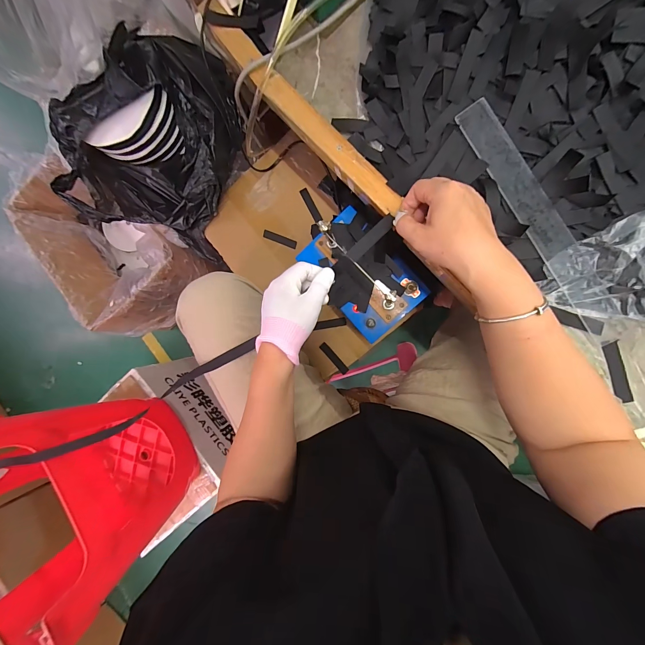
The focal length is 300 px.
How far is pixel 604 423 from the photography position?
0.845 feet

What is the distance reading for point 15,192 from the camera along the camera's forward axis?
33.85 inches

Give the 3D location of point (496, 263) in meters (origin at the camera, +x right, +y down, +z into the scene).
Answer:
(0.157, -0.053, 0.269)

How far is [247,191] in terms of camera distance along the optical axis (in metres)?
0.60

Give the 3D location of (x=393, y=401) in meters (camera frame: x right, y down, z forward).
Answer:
(0.127, 0.142, 0.533)

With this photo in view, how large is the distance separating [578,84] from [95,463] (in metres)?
1.19

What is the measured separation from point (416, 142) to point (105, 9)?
54.8cm

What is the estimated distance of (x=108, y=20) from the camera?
482 mm

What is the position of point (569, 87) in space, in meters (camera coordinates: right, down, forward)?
(0.264, -0.250, 0.318)

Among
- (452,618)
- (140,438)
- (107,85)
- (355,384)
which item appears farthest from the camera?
(355,384)

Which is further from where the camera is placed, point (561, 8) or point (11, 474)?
point (11, 474)

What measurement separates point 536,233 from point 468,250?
139mm

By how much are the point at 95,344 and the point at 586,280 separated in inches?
61.87

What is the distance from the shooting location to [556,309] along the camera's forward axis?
34.0 centimetres

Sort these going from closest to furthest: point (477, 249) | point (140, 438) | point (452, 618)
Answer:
point (452, 618)
point (477, 249)
point (140, 438)

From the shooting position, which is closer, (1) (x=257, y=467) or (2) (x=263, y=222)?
(1) (x=257, y=467)

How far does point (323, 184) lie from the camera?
1.853 ft

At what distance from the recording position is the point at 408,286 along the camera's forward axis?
0.42m

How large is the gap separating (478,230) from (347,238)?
196mm

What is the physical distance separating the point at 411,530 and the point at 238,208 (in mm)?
593

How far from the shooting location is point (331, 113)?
1.236 ft

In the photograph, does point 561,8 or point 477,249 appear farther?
point 561,8

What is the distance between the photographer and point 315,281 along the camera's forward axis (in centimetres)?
36.0
